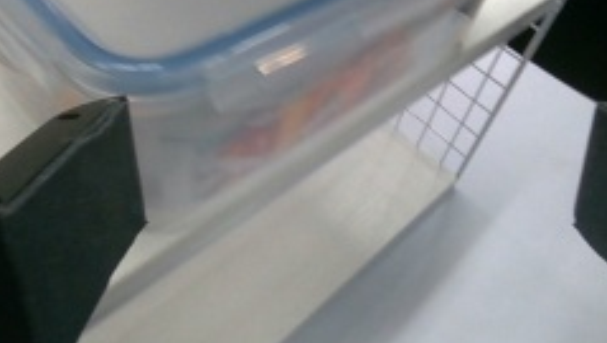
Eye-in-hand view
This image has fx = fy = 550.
is the box @ x=204, y=16 behind the spot at x=90, y=59 depth-wise
True or false?
True.
is the spot at x=577, y=120 behind the spot at x=339, y=19 depth-wise
True or false?
True.
is the spot at x=6, y=11 behind the spot at x=478, y=219 depth-wise
True or false?
False.
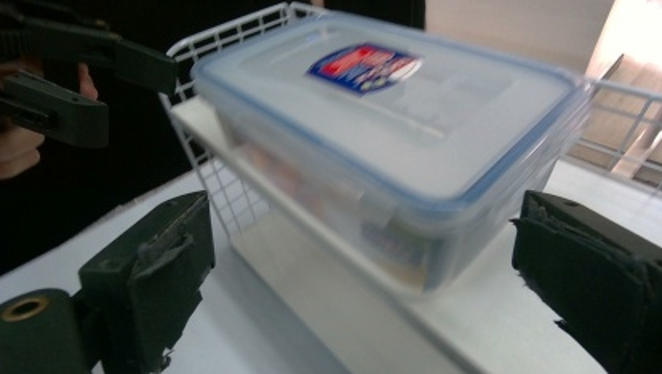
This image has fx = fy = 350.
is the spot at x=245, y=45 behind the red-and-blue label @ x=363, y=69 depth-wise
True or false?
True.
is the spot at x=486, y=261 behind the spot at x=597, y=309 depth-wise
True or false?
True.
is the spot at x=558, y=258 behind the spot at x=461, y=186 depth-wise
True or false?
False.
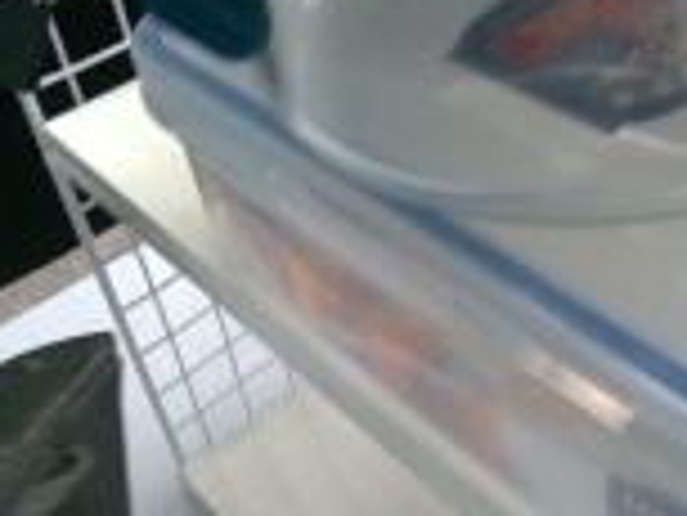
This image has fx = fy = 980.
is the spot at x=621, y=482 behind the spot at x=78, y=500 depth-wise
True or false?
True.
is the spot at x=662, y=379 behind the spot at x=491, y=217 depth-wise
True or false?
False.
is the spot at x=352, y=450 behind the spot at x=505, y=302 depth-wise
True or false?
True.
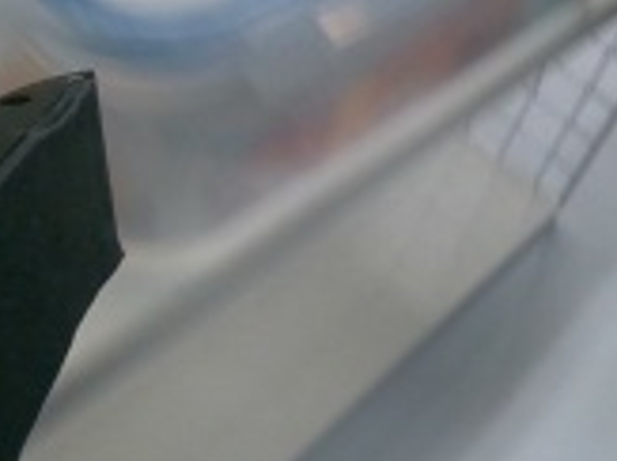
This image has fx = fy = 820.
is the spot at x=410, y=270 behind the spot at x=528, y=145 depth-wise
True or false?
False.
is the spot at x=471, y=285 behind the spot at x=70, y=447 depth-wise
True or false?
True.
is the spot at x=191, y=307 behind the spot at x=588, y=349 depth-wise
True or false?
False.
